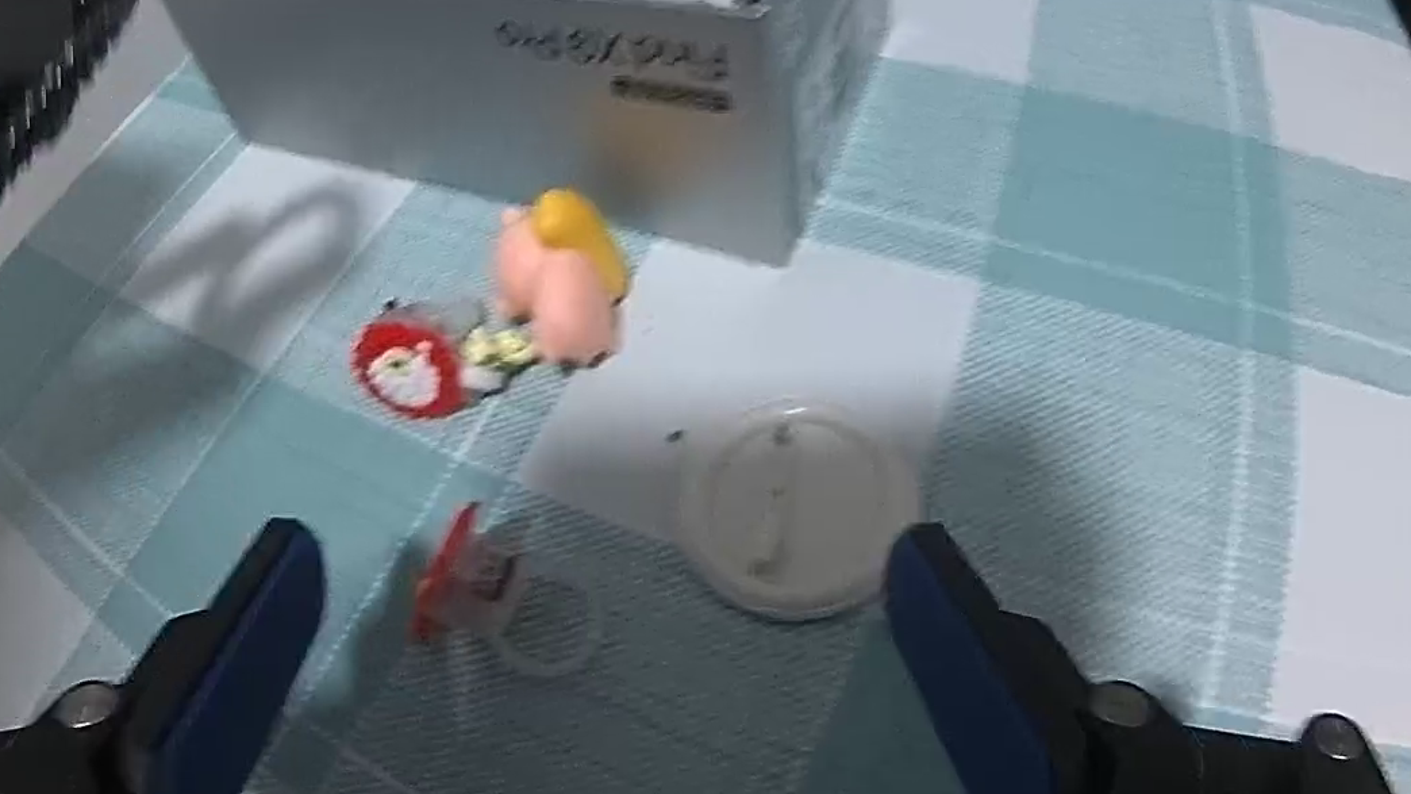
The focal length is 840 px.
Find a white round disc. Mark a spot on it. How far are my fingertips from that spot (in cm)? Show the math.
Where the fingertips would meet: pixel (616, 533), depth ≈ 12.9 cm
White round disc: pixel (794, 502), depth ≈ 13.6 cm
Forward = object depth - fingertip depth = 13.6 - 12.9 = 0.7 cm
Right of the fingertips ≈ 3.0 cm
Down from the fingertips ≈ -0.3 cm
Distance = sqrt(forward^2 + right^2 + down^2) = sqrt(0.7^2 + 3.0^2 + (-0.3)^2) = 3.1 cm
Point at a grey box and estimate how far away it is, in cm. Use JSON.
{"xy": [629, 8], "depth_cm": 13.6}
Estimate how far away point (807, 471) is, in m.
0.140
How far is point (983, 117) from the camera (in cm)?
18.8
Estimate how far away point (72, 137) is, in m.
0.862
